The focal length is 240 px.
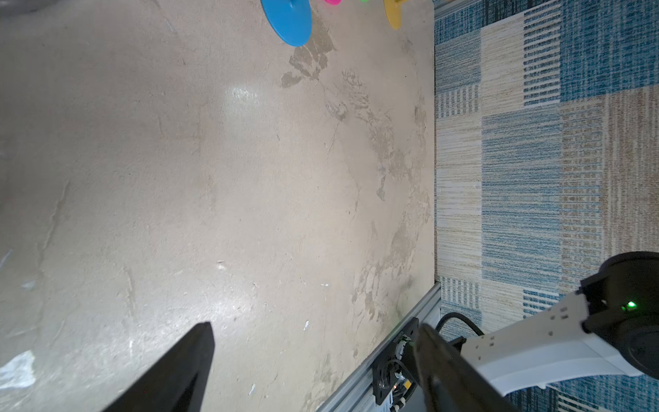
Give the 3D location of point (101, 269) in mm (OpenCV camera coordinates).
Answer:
(-143, 37, 142)

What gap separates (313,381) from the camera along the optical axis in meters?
0.30

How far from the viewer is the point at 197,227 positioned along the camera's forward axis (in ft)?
0.61

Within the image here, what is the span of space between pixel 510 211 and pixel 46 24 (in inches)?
31.56

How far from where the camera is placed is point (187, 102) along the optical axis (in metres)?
0.18

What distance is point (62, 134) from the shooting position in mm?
126

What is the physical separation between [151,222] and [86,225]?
0.03m

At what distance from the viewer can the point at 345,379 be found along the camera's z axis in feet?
1.19

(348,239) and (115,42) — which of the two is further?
(348,239)

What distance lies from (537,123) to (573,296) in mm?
459

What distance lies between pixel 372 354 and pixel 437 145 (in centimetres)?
56.1

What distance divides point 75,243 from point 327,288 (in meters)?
0.25

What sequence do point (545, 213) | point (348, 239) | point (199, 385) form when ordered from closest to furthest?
point (199, 385)
point (348, 239)
point (545, 213)

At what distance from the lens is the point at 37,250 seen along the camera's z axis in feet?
0.40

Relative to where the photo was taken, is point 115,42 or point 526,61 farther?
point 526,61

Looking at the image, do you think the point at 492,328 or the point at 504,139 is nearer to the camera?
the point at 504,139

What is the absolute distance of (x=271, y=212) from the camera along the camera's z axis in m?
0.24

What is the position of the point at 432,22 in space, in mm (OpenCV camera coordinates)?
(269, -450, 641)

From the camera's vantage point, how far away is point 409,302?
1.822 feet

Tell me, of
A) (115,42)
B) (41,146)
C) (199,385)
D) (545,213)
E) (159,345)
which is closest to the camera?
(199,385)

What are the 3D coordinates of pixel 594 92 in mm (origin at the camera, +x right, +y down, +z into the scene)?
(546, -221, 536)

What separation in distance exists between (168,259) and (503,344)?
39.1 centimetres

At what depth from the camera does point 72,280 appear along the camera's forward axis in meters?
0.13
